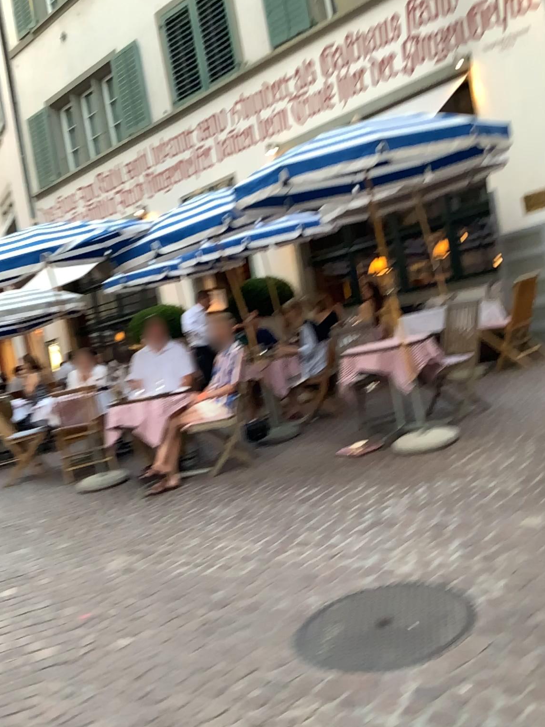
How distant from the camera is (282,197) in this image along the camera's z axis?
468cm

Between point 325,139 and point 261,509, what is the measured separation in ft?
7.79

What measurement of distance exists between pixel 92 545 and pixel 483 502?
2477mm

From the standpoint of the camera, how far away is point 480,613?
2.86 m

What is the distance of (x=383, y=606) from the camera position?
10.2 ft

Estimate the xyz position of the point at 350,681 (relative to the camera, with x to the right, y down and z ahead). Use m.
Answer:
(0.27, 1.08, 2.61)

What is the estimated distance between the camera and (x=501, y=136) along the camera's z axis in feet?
15.2

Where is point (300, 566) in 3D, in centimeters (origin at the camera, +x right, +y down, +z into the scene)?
(14, 100, 378)

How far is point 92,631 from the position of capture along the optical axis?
3.61 metres

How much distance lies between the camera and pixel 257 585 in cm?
368

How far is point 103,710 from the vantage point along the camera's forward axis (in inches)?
113

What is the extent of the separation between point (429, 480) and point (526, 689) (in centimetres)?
239

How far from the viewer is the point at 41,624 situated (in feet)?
12.6

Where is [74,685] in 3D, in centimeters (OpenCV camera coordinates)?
(-79, 129, 311)

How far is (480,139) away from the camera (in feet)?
14.7
